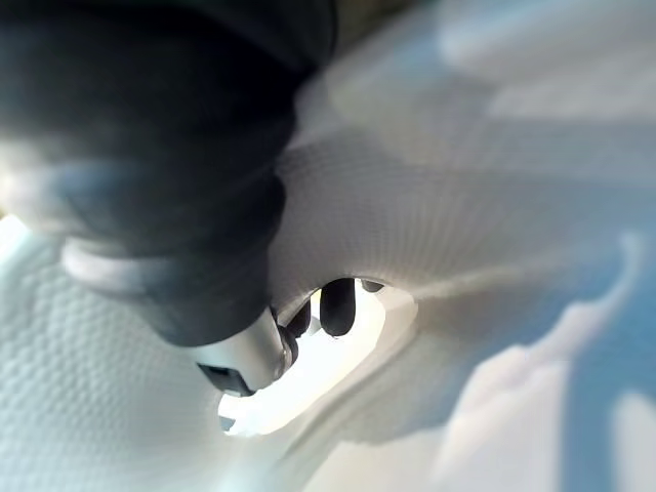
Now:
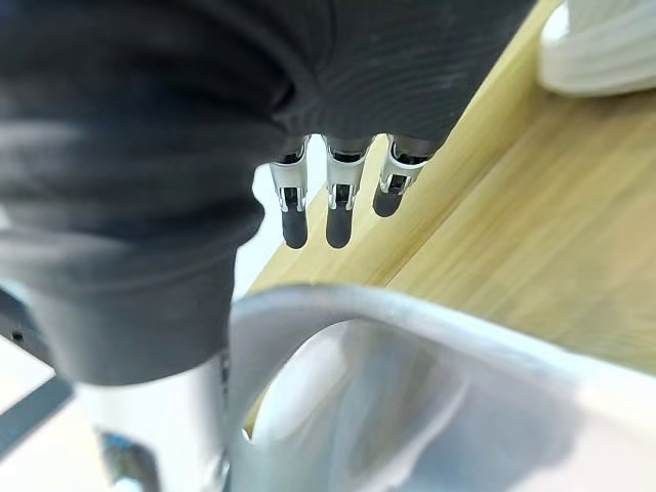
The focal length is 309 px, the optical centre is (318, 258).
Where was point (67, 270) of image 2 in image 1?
moved
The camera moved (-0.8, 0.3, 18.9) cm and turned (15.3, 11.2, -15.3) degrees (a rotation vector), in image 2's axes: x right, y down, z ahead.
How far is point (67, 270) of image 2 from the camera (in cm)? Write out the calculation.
In image 1: it moved, so can't triangulate
Depth by eye ≈ 4.4 cm
